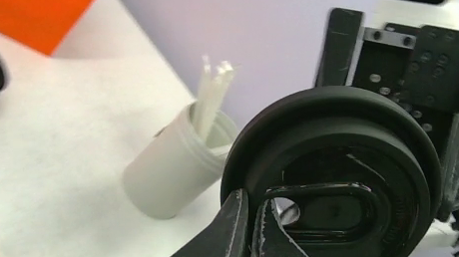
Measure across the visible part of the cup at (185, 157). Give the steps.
Real span ≈ 18.4 cm
Endpoints: (136, 207), (227, 116)
Apparent span = √((227 - 136)² + (207 - 116)²) = 129 px
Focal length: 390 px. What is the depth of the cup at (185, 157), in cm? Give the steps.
Distance = focal length · real span / apparent span = 390 · 18.4 / 129 = 55.6 cm
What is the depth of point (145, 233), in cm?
54.2
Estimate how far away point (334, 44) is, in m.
0.24
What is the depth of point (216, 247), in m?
0.09
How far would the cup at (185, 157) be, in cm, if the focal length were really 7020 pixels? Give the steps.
Distance = focal length · real span / apparent span = 7020 · 18.4 / 129 = 1001.3 cm
